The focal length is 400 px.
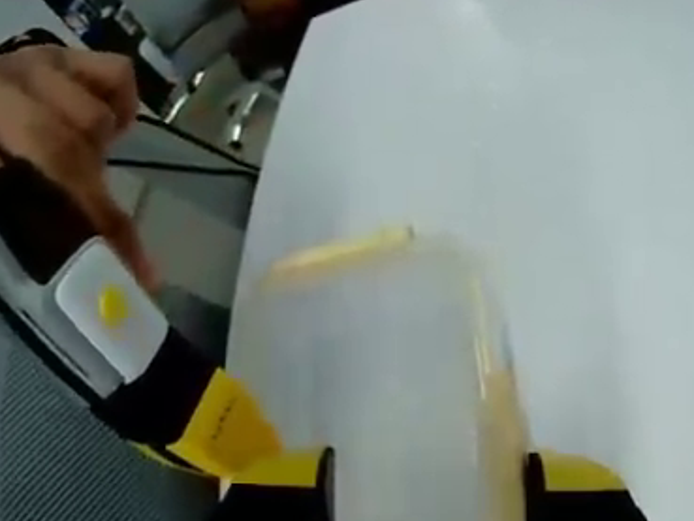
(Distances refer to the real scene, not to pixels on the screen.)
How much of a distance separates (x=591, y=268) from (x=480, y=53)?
207mm

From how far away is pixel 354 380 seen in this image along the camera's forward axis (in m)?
0.21

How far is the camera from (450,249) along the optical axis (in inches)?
8.53

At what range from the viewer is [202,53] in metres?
1.53

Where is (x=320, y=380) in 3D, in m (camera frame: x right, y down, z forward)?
(-0.016, 0.068, 0.220)

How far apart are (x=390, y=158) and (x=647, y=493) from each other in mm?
253

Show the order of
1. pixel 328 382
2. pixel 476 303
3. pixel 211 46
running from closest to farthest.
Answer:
pixel 476 303
pixel 328 382
pixel 211 46

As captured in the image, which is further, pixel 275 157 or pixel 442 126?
pixel 275 157

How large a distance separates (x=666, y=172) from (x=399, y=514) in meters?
0.24

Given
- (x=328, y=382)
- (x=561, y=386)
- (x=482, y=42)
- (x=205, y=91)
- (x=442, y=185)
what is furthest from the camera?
(x=205, y=91)

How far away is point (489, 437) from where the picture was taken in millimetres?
163

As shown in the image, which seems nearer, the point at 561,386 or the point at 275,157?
the point at 561,386

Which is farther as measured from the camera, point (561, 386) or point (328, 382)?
point (328, 382)

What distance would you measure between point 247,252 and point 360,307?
0.11m

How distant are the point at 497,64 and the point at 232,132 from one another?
1.72m

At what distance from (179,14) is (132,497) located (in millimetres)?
1857

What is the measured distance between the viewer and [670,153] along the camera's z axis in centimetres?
17.4

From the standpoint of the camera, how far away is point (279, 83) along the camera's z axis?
172.9 cm

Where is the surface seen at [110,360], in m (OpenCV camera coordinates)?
(-0.053, 0.020, 0.074)

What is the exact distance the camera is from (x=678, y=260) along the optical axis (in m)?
0.15

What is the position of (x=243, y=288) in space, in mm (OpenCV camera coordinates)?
(-75, 20, 282)

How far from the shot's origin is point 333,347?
22.5cm

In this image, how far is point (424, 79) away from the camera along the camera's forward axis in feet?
0.97
